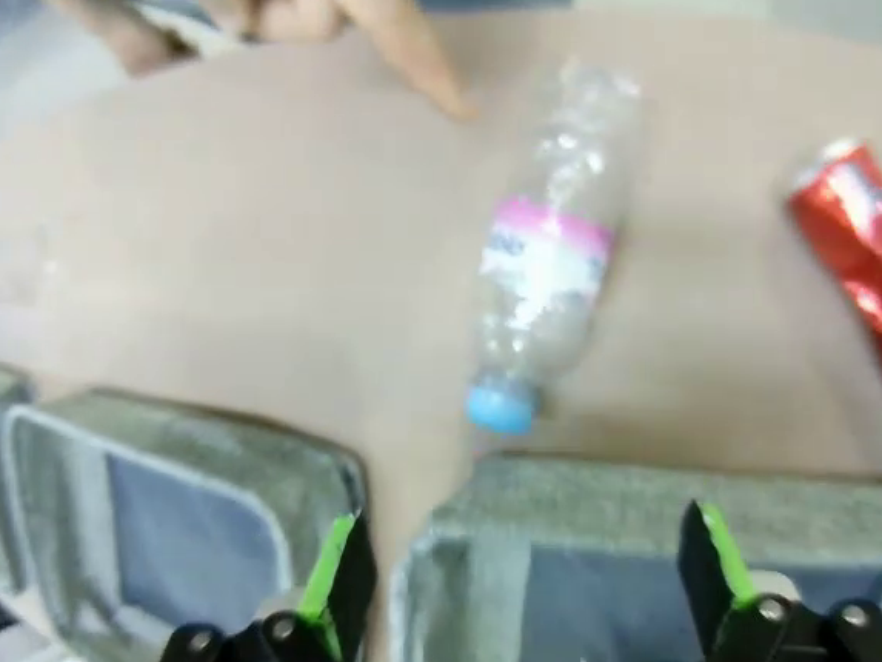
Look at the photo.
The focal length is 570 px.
The real-world width of the bottle at [548, 254] is close to 54 mm.
The camera sees the bottle at [548, 254] at a depth of 225 mm.
